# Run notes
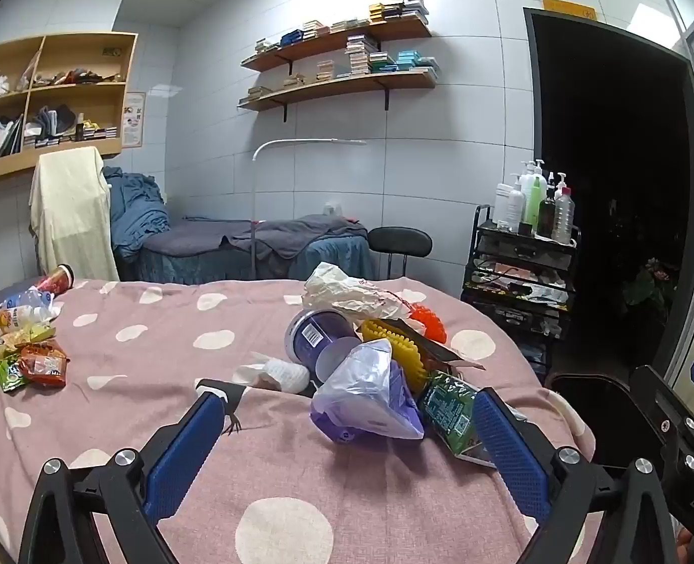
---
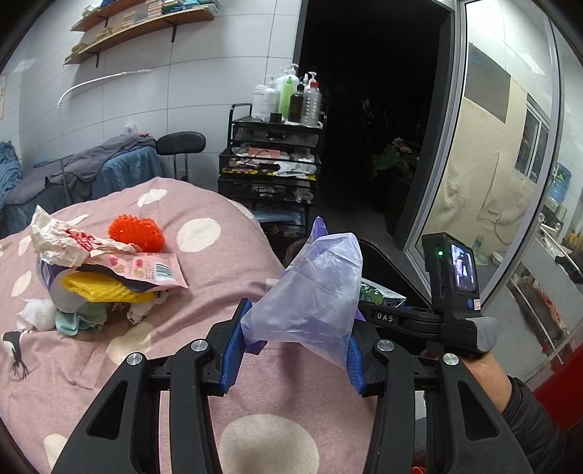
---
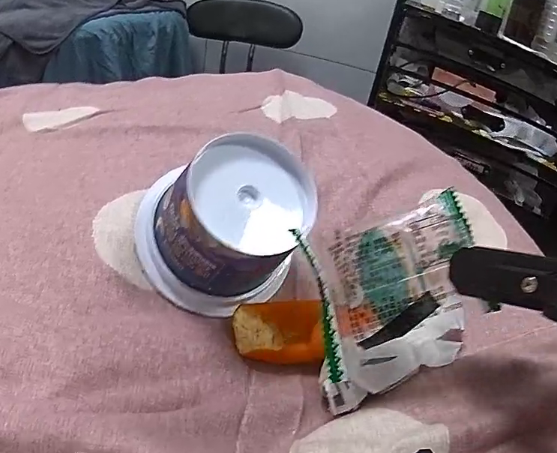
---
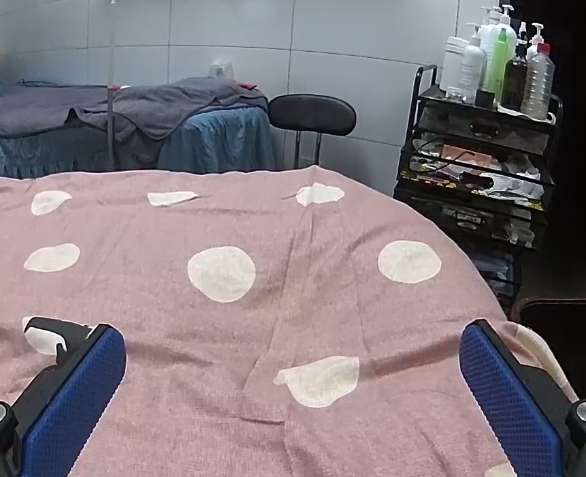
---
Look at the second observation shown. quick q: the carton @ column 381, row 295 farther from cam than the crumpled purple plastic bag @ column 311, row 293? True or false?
true
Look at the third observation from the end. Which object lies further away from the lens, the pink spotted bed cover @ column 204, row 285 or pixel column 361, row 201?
pixel column 361, row 201
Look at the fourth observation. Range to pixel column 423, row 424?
8.7 in
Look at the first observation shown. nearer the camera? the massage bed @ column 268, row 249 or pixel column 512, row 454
pixel column 512, row 454
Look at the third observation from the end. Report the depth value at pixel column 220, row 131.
47.1 in
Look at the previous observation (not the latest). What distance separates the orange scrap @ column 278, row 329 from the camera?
9.1 in
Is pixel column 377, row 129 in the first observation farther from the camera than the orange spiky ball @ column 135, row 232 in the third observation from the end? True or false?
true
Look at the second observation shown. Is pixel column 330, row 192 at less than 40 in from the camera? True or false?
false
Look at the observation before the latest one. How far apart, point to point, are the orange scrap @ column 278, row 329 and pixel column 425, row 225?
3.7 in
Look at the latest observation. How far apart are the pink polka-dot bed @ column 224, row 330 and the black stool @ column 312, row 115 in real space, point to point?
45.8 in
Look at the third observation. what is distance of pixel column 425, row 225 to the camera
7.3 in
